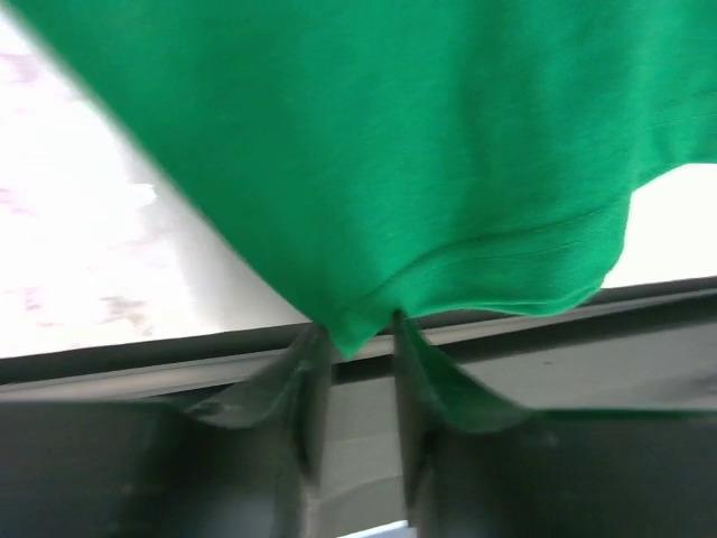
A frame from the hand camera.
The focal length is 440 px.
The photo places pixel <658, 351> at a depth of 0.211 m.
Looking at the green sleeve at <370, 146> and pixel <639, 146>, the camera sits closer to the green sleeve at <370, 146>.
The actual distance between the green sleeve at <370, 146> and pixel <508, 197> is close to 0.046 m.
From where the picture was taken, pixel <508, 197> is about 0.127 m away.
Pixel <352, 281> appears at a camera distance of 0.129 m.
